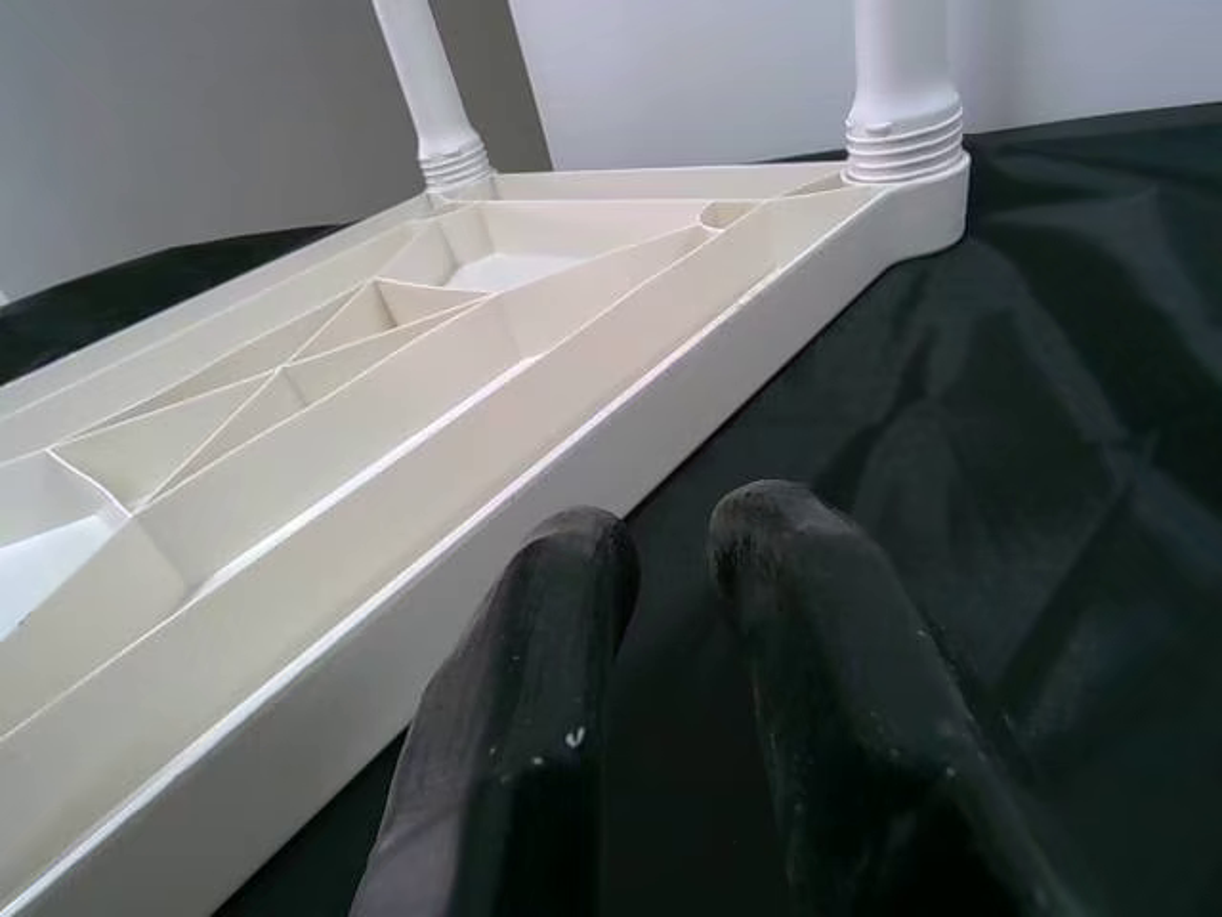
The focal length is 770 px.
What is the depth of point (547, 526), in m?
0.087
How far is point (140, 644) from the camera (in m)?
0.136
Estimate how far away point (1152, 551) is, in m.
0.150
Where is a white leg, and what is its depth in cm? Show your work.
Pixel: (905, 119)
Opposite edges: (858, 91), (957, 91)
Span in pixels = 957 - 858 = 99 px
Actual span ≈ 3.3 cm
Depth = focal length × actual span / span in pixels = 770 × 3.3 / 99 = 25.7 cm
